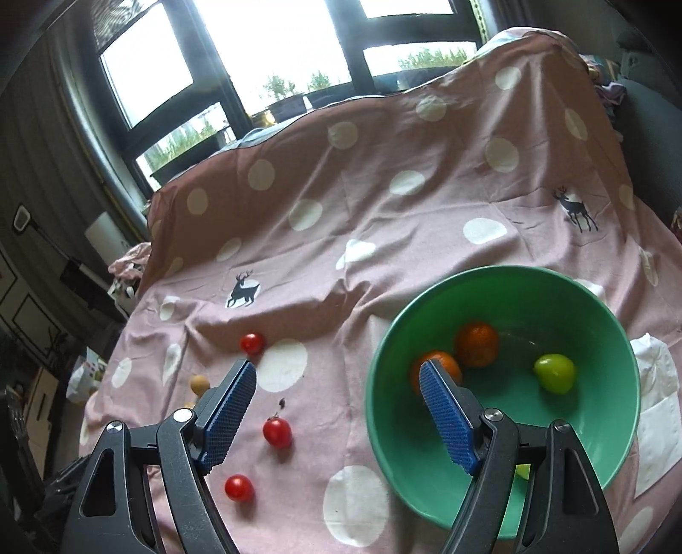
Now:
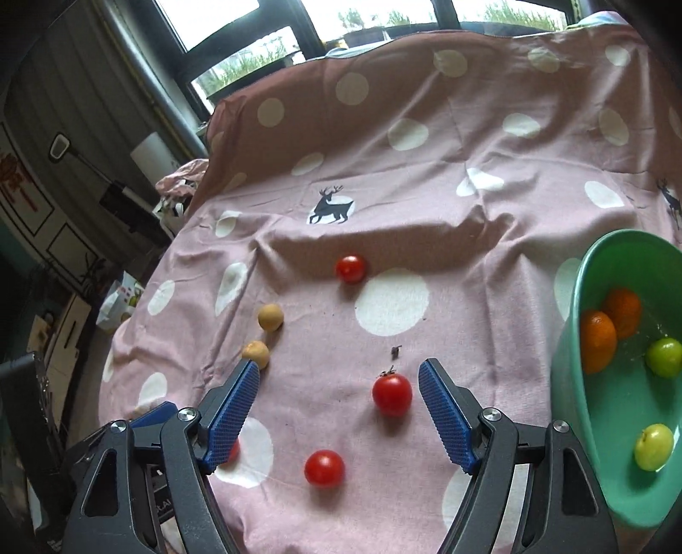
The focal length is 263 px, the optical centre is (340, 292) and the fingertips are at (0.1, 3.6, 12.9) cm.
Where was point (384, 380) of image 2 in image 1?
[268, 423]
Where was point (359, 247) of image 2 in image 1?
[256, 326]
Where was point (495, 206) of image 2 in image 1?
[359, 275]
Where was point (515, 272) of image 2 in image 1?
[365, 331]
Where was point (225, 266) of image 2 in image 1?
[167, 346]
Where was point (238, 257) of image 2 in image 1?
[176, 338]
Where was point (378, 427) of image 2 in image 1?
[274, 457]
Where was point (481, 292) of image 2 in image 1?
[340, 351]
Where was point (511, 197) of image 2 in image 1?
[381, 260]
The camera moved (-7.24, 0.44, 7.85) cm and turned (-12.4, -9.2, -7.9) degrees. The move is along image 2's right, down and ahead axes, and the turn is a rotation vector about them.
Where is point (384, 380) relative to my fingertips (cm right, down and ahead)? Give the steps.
Same point in image 1: (268, 423)
Lens distortion: too large to triangulate
Depth ≈ 16.8 cm
Right of the camera ≈ 3.0 cm
Down from the camera ≈ 6.0 cm
Offset = (right, down, depth) - fingertips = (3.0, 6.0, 16.8) - (0.1, 3.6, 12.9) = (2.9, 2.4, 3.9) cm
Would the fingertips close on that exact spot? no
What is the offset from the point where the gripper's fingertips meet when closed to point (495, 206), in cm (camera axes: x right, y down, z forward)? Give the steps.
Same point in image 1: (359, 275)
Lens distortion: too large to triangulate
Depth ≈ 21.1 cm
Right of the camera ≈ 14.8 cm
Down from the camera ≈ -8.2 cm
Offset = (right, down, depth) - fingertips = (14.8, -8.2, 21.1) - (0.1, 3.6, 12.9) = (14.7, -11.8, 8.2) cm
Would the fingertips close on that exact spot? no
